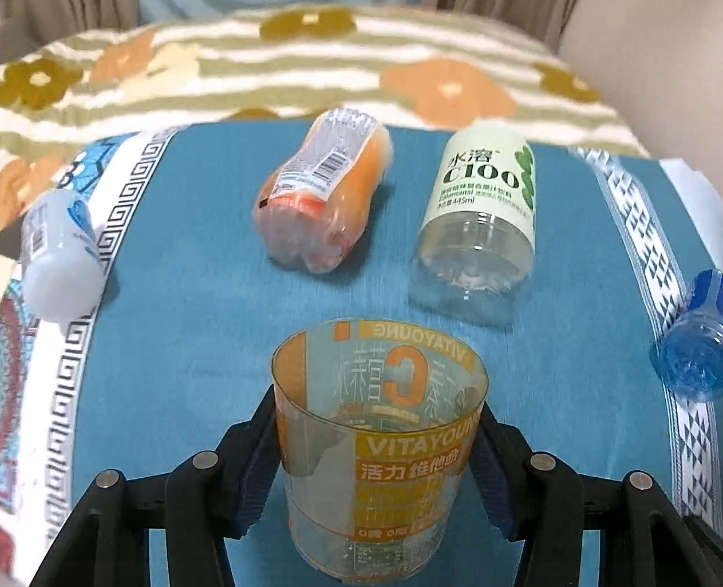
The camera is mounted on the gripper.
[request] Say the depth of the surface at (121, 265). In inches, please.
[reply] 8.1
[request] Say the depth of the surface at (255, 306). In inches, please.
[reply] 7.7
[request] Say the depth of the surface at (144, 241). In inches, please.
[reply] 8.5
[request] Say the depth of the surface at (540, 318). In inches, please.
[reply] 7.9
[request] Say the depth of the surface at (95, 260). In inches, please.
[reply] 6.6
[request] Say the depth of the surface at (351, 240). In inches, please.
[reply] 7.1
